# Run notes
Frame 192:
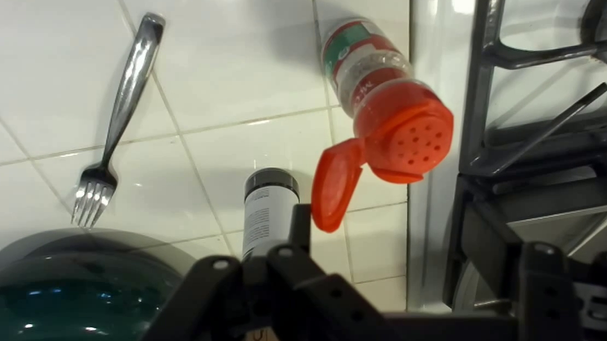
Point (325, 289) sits ten centimetres from the camera.
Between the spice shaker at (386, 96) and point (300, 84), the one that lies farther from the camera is point (300, 84).
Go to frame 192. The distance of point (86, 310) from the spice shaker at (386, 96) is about twenty-nine centimetres.
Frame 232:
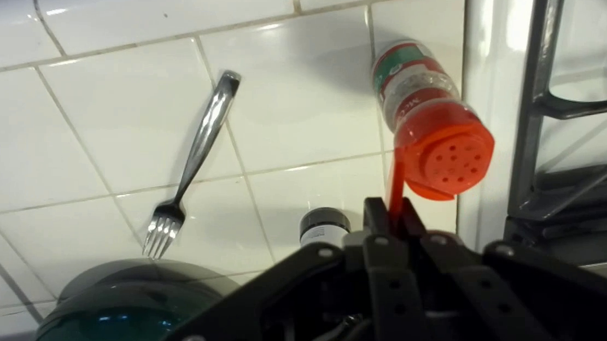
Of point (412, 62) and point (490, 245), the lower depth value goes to point (490, 245).
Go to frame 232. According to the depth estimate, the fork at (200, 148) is thirty centimetres from the camera.
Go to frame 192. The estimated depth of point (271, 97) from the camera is twenty-eight centimetres.
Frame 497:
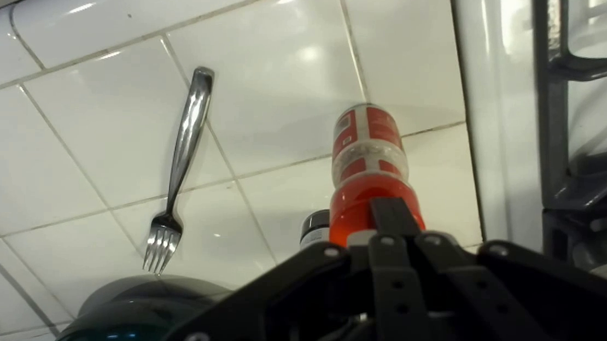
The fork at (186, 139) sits twenty-nine centimetres from the camera.
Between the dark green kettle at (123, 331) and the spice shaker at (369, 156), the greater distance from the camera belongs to the dark green kettle.
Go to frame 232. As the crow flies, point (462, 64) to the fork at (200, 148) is twenty centimetres.
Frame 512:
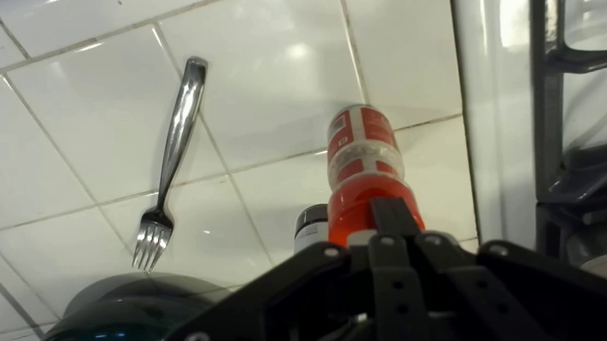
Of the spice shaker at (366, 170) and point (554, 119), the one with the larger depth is point (554, 119).
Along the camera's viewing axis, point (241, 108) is twenty-seven centimetres out.
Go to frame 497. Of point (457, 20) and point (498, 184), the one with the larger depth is point (498, 184).
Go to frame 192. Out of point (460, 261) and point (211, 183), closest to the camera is point (211, 183).
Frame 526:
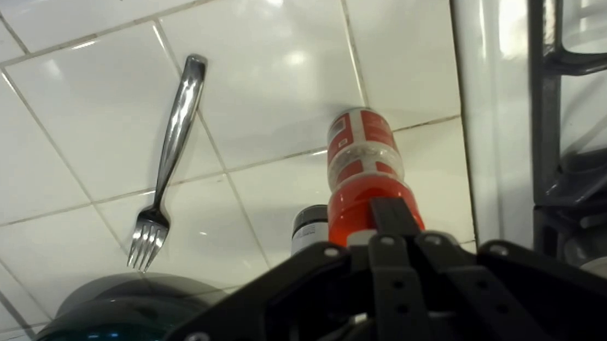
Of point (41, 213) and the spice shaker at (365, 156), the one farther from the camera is point (41, 213).
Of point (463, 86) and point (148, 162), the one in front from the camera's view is point (463, 86).
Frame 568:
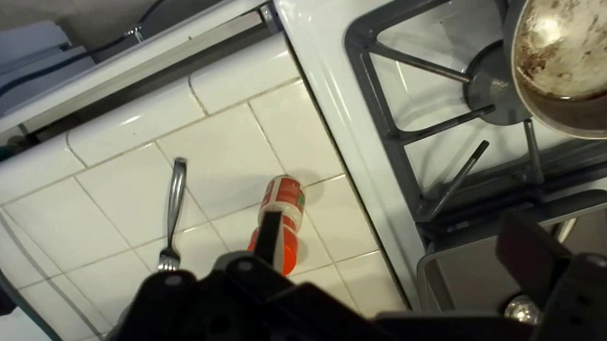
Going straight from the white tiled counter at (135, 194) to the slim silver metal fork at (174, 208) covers five centimetres.
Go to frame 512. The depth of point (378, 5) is twenty-three centimetres.
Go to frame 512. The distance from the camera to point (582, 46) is twenty-seven centimetres.
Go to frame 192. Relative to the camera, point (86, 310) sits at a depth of thirty-two centimetres.
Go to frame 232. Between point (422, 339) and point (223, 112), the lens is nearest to point (422, 339).
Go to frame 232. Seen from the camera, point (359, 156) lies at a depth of thirty-one centimetres.
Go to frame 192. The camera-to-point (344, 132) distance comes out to thirty-one centimetres.
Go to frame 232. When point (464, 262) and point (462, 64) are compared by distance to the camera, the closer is point (464, 262).
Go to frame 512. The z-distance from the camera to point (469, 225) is thirty-one centimetres.
